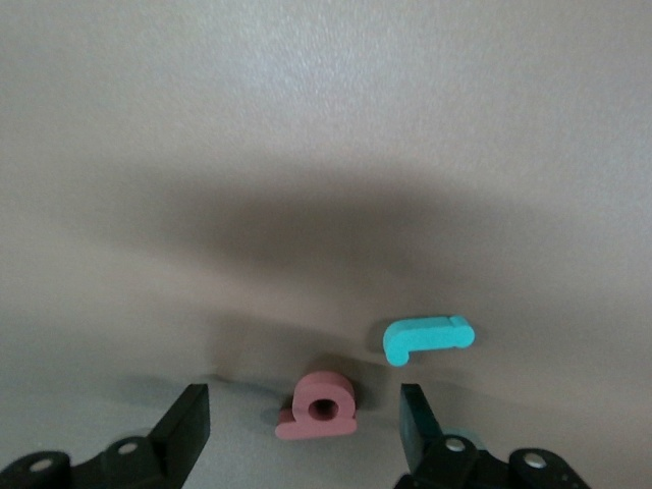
Tell me the distance from the viewpoint to the surface at 446,221.
A) 75 millimeters B) 138 millimeters C) 41 millimeters D) 255 millimeters
B
Depth estimate for the surface at 326,343, please.
A) 152 millimeters B) 216 millimeters
A
Which of the two, the surface at 382,345 or the surface at 283,98, is further from the camera?
A) the surface at 382,345 B) the surface at 283,98
A
I'd like the distance from the camera to the surface at 537,235.
A) 66 millimeters B) 140 millimeters
B
What's the distance from my viewpoint to the surface at 94,24?
A) 75 millimeters B) 120 millimeters
B
Can you tell how far the surface at 434,73 is from the camera?
A) 61 millimeters B) 125 millimeters C) 514 millimeters D) 253 millimeters
B
Tell me the distance between the surface at 94,24 and the surface at 283,98.
A) 30 millimeters B) 127 millimeters C) 62 millimeters
C
